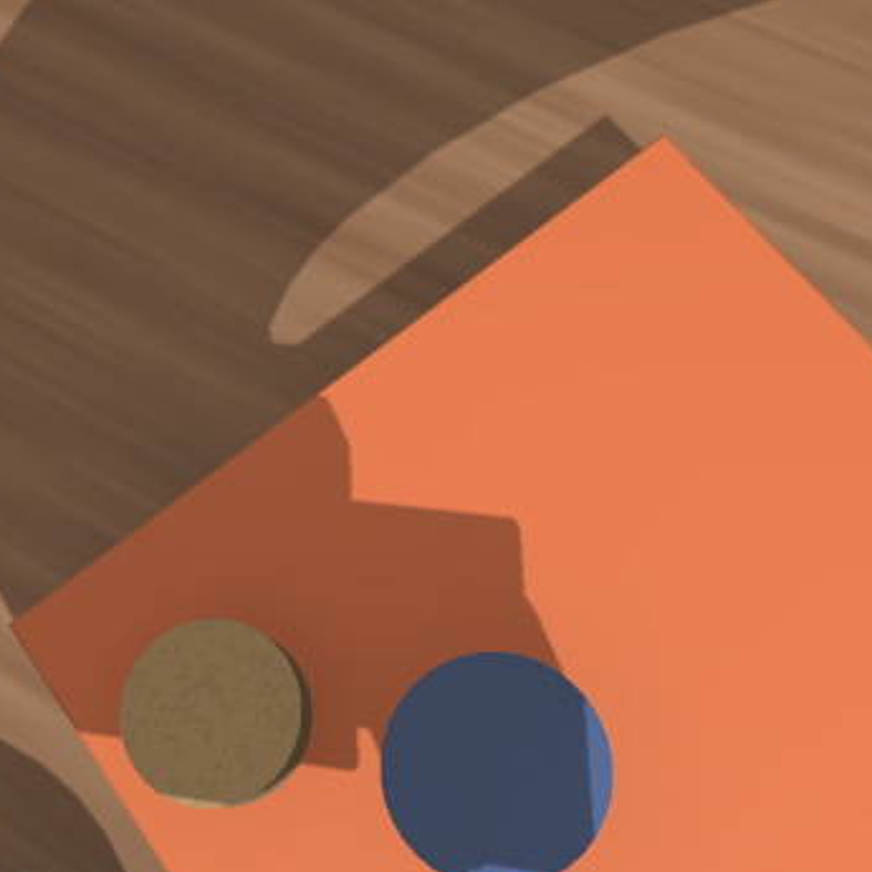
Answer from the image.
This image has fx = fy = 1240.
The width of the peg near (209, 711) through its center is 1 inch.
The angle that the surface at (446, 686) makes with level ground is 0°.
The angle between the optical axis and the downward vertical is 16°.
